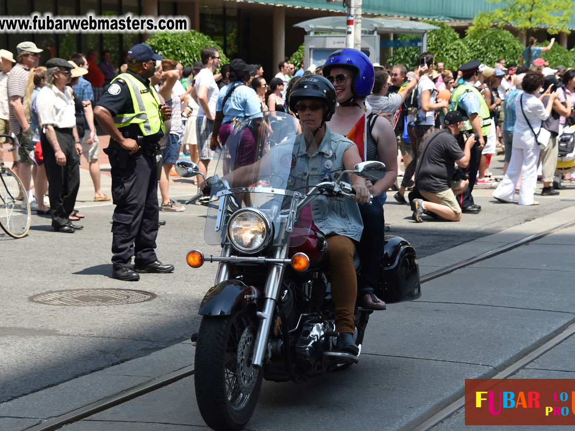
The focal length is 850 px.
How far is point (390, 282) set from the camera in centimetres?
517

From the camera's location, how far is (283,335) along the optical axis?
13.8ft

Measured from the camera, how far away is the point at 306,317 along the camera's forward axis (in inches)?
175

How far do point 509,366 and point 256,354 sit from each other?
190 cm

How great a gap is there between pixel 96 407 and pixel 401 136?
33.2 feet

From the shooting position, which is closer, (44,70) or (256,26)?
(44,70)

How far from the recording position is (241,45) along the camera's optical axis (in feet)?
114

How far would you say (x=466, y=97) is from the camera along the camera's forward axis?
12363 millimetres

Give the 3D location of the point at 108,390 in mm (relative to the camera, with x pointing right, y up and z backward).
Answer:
(-984, -965, -4679)

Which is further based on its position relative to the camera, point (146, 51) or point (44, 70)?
point (44, 70)

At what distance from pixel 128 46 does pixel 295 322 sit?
2620 cm

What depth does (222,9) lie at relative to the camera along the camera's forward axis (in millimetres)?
33020

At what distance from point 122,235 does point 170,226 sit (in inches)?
121

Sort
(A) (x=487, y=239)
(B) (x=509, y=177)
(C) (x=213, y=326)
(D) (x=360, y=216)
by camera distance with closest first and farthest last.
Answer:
(C) (x=213, y=326)
(D) (x=360, y=216)
(A) (x=487, y=239)
(B) (x=509, y=177)

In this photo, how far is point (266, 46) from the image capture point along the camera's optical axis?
36008 millimetres

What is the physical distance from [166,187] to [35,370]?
267 inches

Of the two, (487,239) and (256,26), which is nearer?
(487,239)

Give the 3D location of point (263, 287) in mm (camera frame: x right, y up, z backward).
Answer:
(-118, -361, -4255)

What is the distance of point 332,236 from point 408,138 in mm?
9409

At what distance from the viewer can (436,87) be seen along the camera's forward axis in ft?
51.6

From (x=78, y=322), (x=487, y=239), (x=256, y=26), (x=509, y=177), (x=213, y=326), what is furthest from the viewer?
(x=256, y=26)

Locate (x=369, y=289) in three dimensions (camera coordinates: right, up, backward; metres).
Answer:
(0.47, -0.43, -4.92)

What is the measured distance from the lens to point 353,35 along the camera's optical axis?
1601 centimetres
